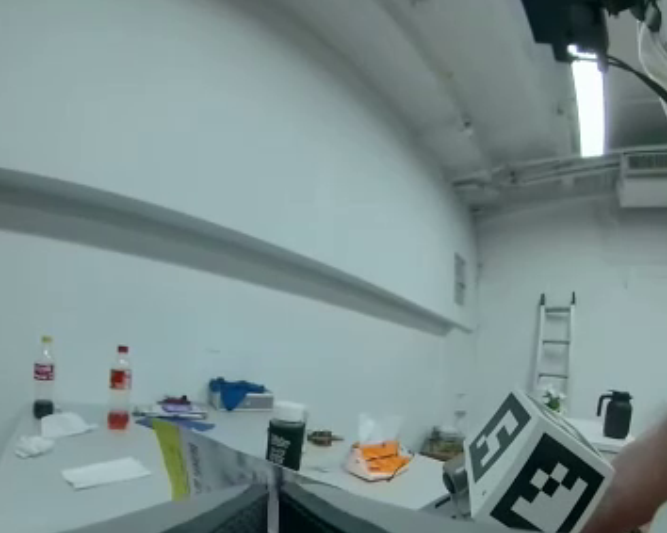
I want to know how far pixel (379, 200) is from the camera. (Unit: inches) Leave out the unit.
79.2
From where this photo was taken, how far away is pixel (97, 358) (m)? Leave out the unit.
0.759
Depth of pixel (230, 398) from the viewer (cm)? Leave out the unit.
100.1
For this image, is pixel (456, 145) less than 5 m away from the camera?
Yes.
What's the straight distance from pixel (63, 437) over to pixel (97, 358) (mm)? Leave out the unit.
415
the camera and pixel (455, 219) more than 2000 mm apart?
Yes.
